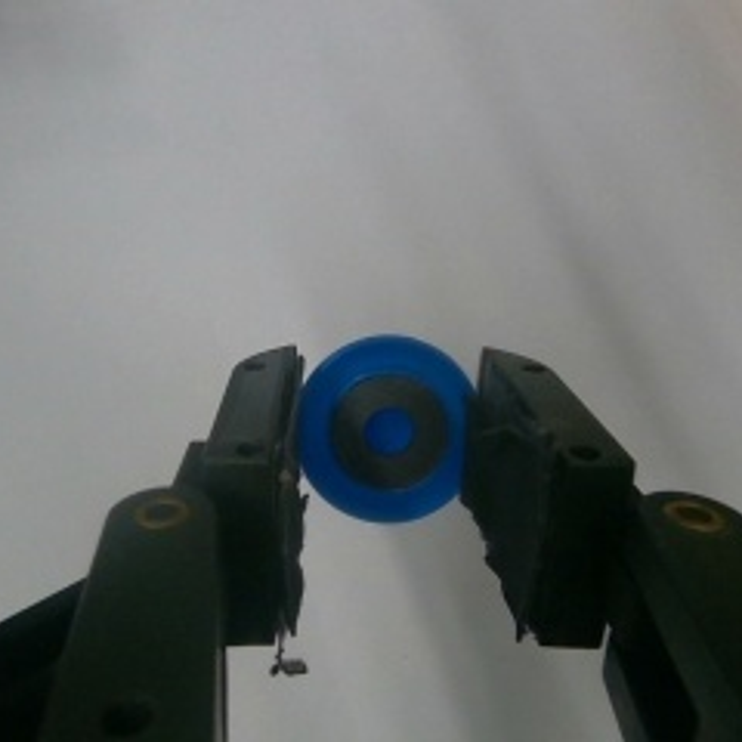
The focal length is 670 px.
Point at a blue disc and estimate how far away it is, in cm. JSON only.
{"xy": [388, 378], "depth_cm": 8.6}
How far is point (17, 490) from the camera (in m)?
0.21
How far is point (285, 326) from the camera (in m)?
0.21
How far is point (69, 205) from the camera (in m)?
0.23
